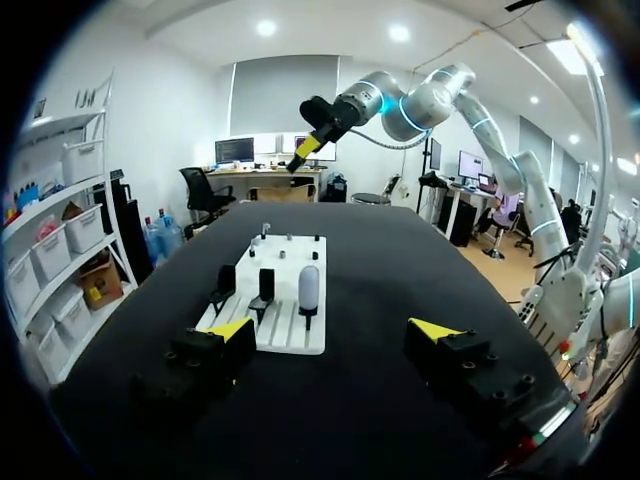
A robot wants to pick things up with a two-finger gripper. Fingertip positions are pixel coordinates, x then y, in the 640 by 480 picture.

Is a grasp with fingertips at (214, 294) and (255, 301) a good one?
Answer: No

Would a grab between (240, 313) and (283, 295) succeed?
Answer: No

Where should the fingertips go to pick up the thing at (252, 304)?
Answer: [[246, 297], [282, 306]]

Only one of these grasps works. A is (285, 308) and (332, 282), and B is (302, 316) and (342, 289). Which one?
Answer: A

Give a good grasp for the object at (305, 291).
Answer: [[294, 314], [321, 277]]

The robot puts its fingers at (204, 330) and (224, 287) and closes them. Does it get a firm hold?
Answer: No

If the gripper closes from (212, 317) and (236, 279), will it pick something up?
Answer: Yes

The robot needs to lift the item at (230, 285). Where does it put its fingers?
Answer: [[209, 289], [246, 291]]

